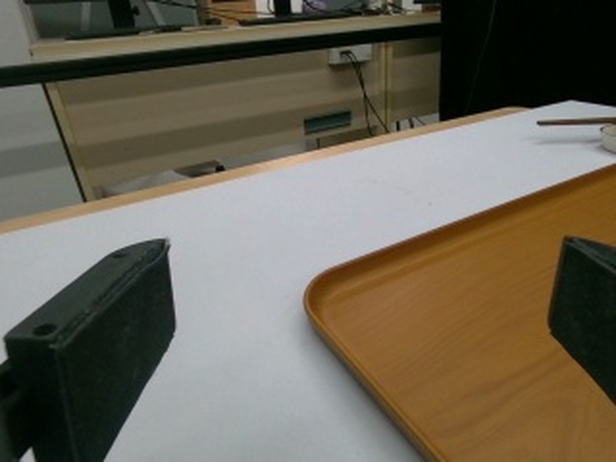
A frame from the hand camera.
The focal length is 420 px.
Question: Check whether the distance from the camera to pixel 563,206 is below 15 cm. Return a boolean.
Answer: False

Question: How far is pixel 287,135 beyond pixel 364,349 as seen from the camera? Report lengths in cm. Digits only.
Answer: 134.6

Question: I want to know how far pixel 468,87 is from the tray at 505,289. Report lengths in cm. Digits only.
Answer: 138.6

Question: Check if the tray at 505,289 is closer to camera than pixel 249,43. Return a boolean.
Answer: True

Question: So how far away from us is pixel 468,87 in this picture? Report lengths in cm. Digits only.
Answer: 143.6

